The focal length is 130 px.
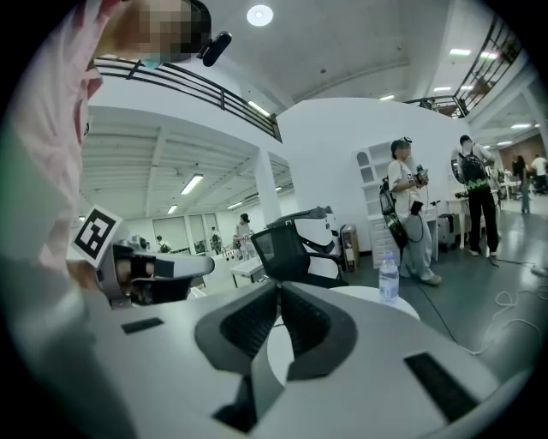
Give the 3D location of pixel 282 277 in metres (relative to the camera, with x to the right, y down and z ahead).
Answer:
(0.023, 0.498, 1.017)

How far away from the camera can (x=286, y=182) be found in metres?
4.744

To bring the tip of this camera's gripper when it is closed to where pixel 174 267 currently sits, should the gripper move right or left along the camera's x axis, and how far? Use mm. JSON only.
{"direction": "left", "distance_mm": 118}

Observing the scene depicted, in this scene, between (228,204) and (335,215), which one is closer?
(335,215)

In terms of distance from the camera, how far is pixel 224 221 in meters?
5.490

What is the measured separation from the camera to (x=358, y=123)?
1812mm

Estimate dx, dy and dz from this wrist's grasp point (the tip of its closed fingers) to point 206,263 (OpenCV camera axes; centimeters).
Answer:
(-8.8, 0.7, 4.4)

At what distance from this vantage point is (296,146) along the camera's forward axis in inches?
101.59

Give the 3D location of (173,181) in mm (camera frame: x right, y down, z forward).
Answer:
(-2604, -895, 2573)

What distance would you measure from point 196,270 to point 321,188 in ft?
8.307

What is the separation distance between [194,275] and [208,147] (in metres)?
2.540

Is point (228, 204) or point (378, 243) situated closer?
point (378, 243)

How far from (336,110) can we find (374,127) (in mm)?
817

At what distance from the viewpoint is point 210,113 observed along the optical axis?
1.354 metres

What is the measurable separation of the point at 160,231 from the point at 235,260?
3.370m

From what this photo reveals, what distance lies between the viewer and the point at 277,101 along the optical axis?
338.4 cm

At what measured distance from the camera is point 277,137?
2903 mm

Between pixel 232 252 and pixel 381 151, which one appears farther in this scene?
pixel 232 252

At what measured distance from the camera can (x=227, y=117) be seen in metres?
1.587

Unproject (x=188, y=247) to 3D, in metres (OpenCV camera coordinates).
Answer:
(-3.829, 1.251, 4.713)

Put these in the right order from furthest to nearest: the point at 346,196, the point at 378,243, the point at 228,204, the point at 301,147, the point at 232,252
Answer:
1. the point at 228,204
2. the point at 232,252
3. the point at 301,147
4. the point at 346,196
5. the point at 378,243

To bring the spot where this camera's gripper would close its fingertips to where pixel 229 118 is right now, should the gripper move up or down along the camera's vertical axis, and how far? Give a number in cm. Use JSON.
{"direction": "up", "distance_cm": 157.5}

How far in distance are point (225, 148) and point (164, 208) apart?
3808mm

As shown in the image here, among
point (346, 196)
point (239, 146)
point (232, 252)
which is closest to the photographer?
point (239, 146)

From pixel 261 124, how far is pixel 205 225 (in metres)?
4.445

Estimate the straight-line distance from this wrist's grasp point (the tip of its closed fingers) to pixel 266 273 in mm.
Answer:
914

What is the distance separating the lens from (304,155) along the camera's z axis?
2517 mm
